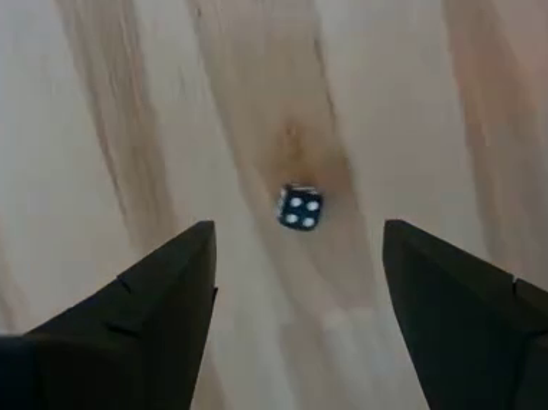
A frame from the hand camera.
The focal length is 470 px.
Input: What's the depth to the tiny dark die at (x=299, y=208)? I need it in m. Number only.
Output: 0.160
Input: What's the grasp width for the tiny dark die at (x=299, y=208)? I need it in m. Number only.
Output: 0.015
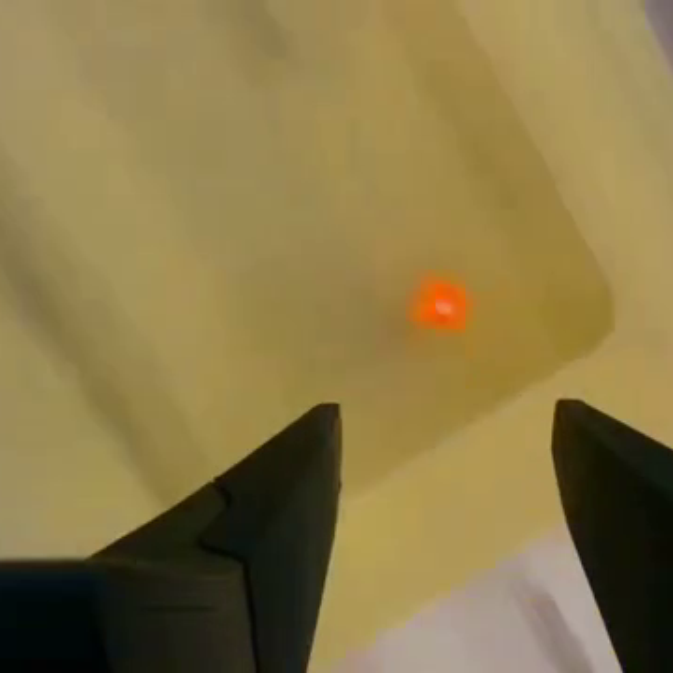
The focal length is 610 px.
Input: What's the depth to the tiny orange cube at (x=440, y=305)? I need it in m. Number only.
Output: 0.213
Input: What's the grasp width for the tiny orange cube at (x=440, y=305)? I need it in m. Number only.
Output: 0.018
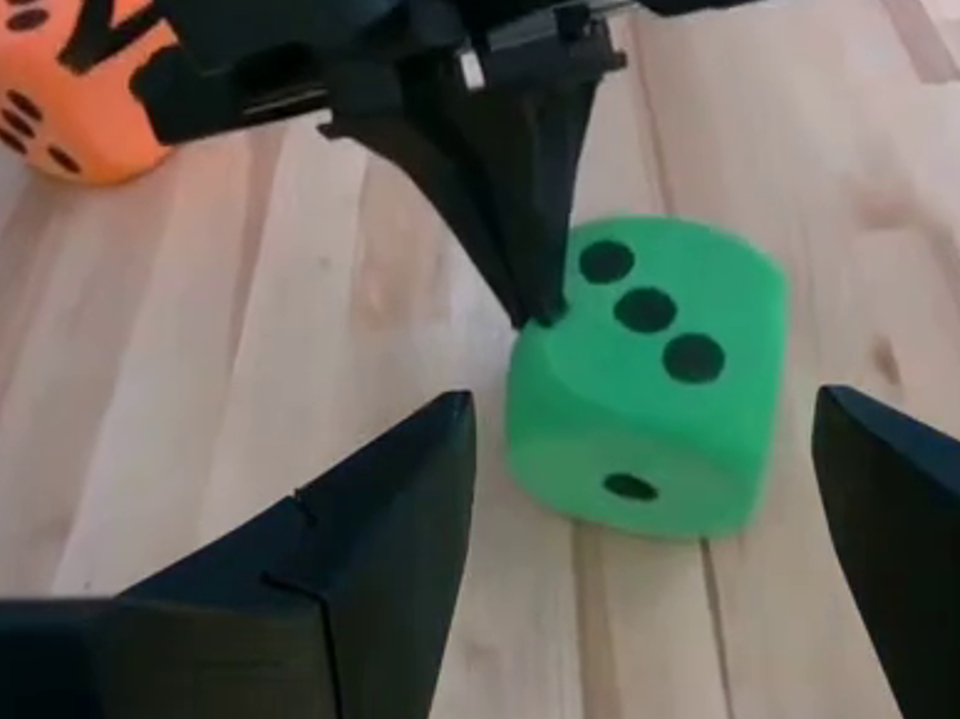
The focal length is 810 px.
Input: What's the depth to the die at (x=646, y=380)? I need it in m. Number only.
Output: 0.223
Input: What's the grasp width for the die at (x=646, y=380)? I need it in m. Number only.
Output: 0.076
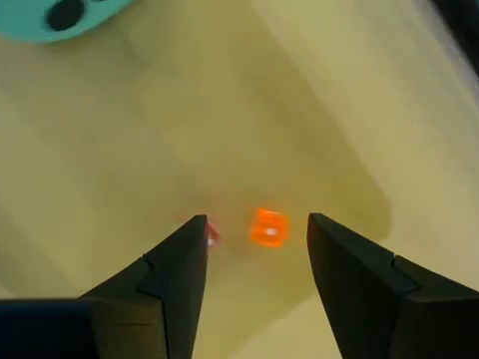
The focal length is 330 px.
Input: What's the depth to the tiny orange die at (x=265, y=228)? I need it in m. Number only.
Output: 0.158
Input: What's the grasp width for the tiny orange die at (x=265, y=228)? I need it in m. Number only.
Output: 0.019
